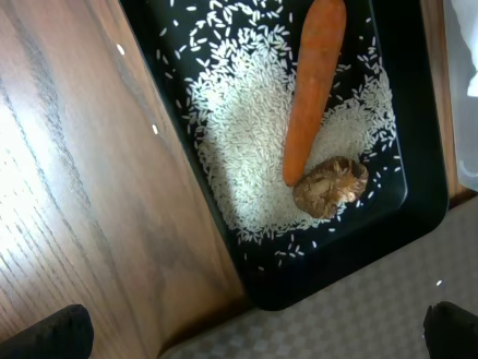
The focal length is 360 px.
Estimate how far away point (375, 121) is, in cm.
29.7
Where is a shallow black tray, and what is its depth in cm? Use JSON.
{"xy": [404, 213], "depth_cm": 33.0}
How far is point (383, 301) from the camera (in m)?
0.361
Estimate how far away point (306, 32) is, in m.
0.240
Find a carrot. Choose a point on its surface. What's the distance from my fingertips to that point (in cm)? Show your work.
Where the fingertips would meet: at (256, 323), depth: about 9.5 cm
Carrot: at (326, 18), depth: about 23.5 cm
Forward = object depth - fingertip depth = 23.5 - 9.5 = 14.0 cm
Right of the fingertips: about 4.5 cm
Down from the fingertips: about -15.3 cm
Total distance = sqrt(forward^2 + right^2 + down^2) = sqrt(14.0^2 + 4.5^2 + (-15.3)^2) = 21.2 cm
